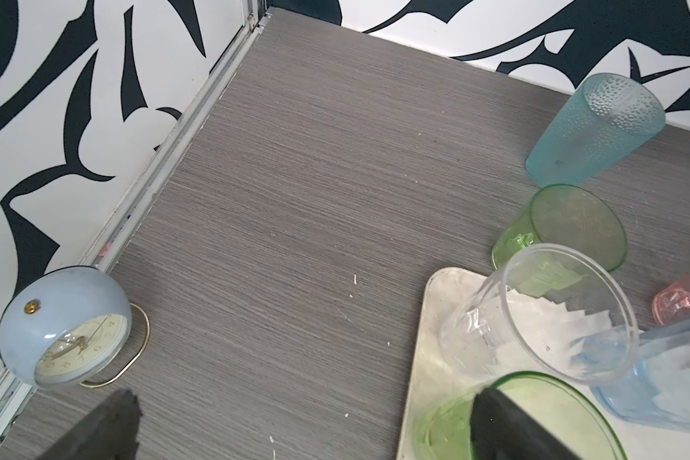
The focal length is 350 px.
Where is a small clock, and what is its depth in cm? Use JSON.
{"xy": [67, 319], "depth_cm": 25.2}
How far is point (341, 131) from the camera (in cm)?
46.1
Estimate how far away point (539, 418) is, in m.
0.212
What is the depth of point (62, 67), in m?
0.315
